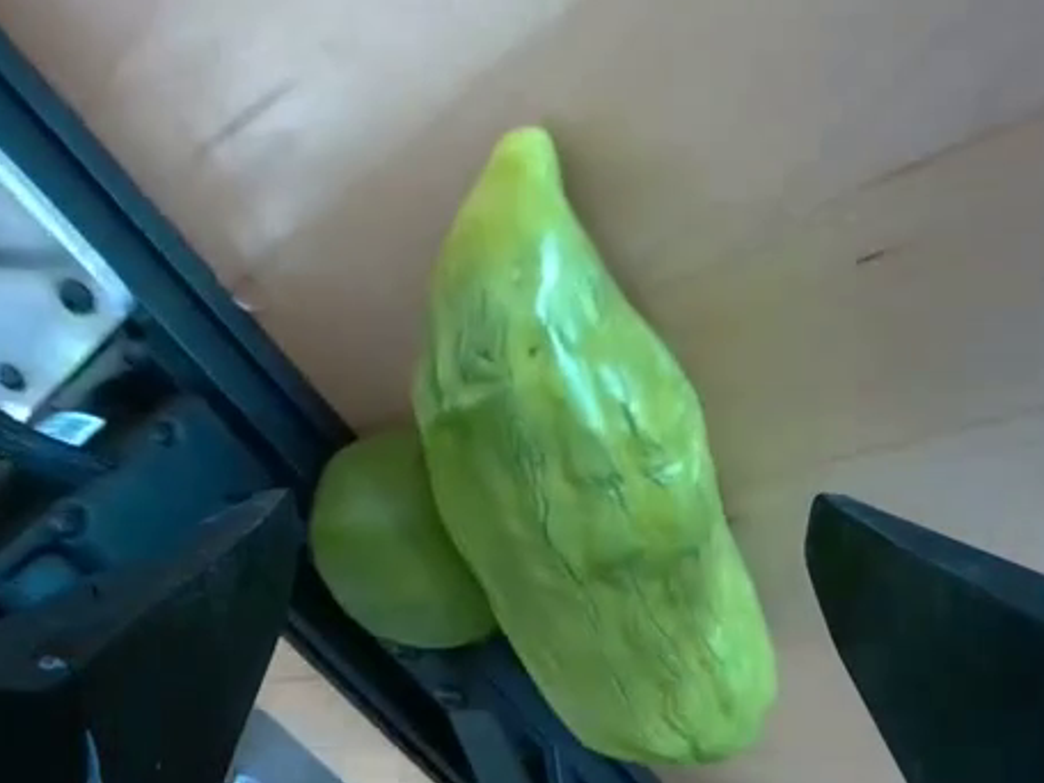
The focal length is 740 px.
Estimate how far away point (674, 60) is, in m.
0.110
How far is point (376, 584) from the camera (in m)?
0.156
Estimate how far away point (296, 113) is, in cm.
14.2
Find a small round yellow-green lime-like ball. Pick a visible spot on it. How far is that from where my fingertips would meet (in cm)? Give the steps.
Where the fingertips would meet: pixel (528, 526), depth ≈ 11.0 cm
Small round yellow-green lime-like ball: pixel (388, 548), depth ≈ 15.2 cm
Ahead = object depth − fingertip depth = 15.2 − 11.0 = 4.2 cm
Right of the fingertips ≈ -2.5 cm
Down from the fingertips ≈ 1.2 cm
Total distance = √(ahead² + right² + down²) = √(4.2² + (-2.5)² + 1.2²) = 5.0 cm
